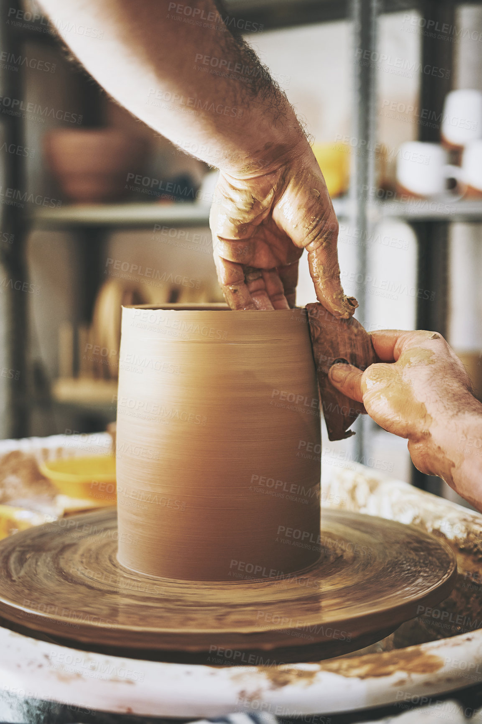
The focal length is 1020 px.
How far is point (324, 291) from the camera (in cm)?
80.5
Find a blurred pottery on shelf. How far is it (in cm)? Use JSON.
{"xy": [93, 161], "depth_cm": 167.3}
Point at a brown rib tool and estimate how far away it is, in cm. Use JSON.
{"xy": [332, 351], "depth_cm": 80.0}
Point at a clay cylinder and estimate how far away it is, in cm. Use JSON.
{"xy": [216, 444], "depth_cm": 74.9}
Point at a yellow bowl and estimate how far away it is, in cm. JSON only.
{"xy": [84, 477], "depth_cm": 108.0}
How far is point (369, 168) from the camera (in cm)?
141.4
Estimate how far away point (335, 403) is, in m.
0.81
